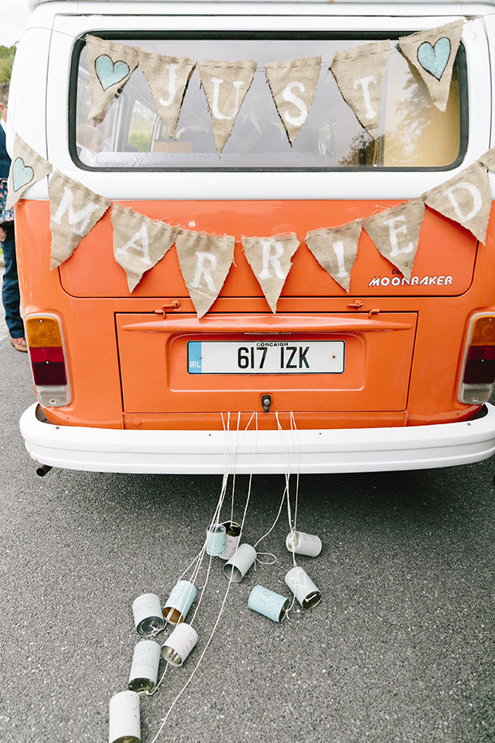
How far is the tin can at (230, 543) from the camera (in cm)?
253.1
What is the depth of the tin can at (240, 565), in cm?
240.4
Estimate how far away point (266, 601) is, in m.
2.193
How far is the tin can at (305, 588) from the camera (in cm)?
225.2
